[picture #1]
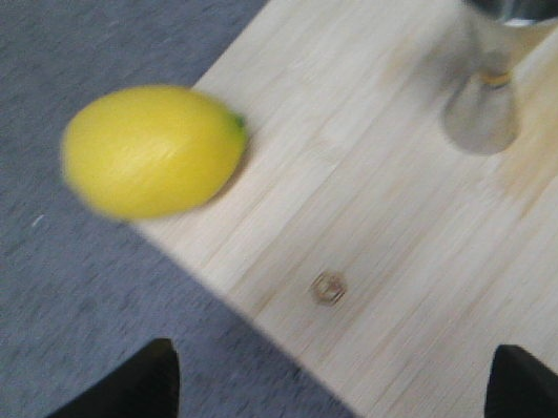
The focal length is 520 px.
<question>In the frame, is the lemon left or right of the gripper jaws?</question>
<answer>Left.</answer>
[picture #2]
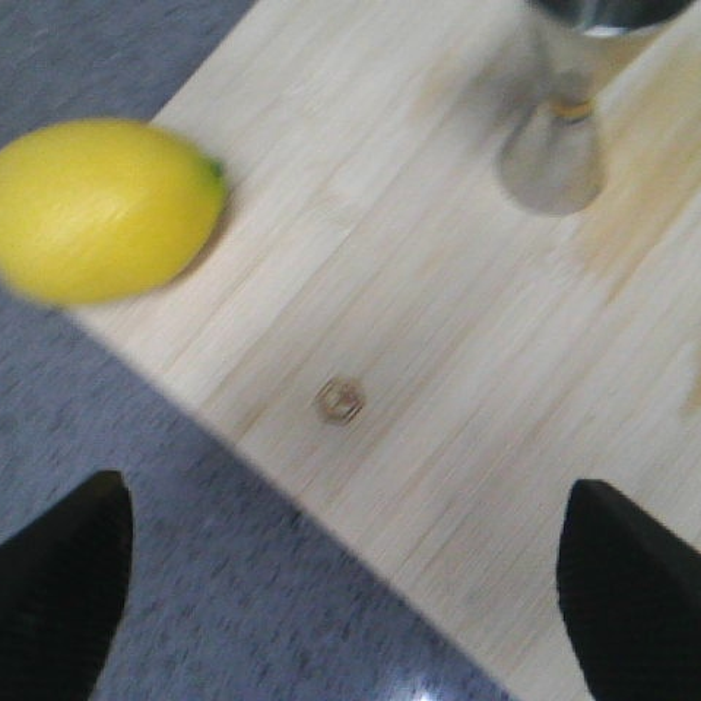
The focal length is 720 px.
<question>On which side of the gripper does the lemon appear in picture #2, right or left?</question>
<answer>Left.</answer>
